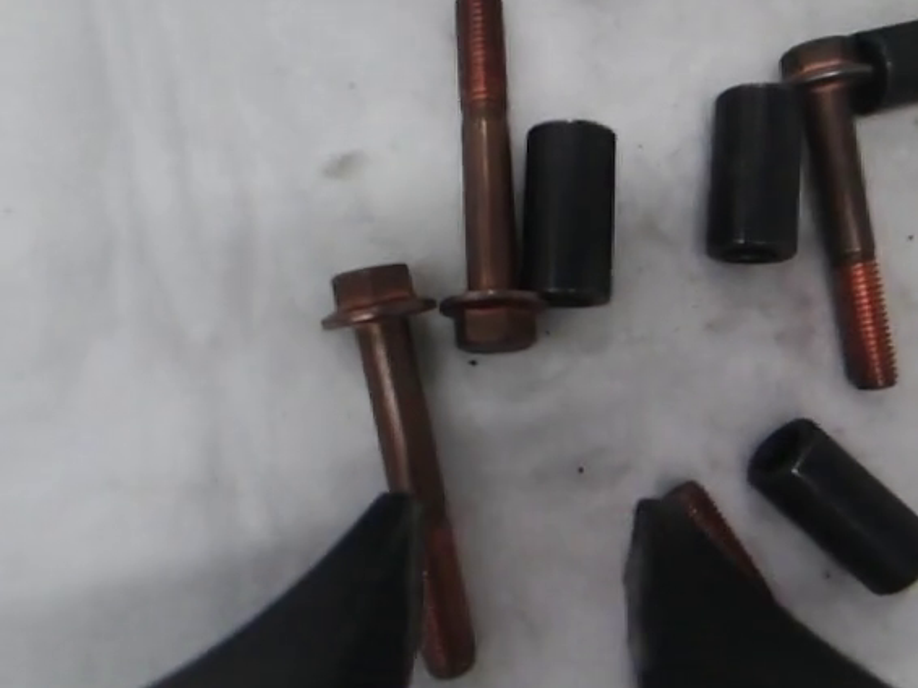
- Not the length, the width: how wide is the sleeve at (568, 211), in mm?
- 18 millimeters wide.
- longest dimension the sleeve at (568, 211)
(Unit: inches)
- 1.4 inches.
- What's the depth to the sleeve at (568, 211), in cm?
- It's 15.4 centimeters away.
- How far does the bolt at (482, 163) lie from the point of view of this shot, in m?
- Looks like 0.157 meters.
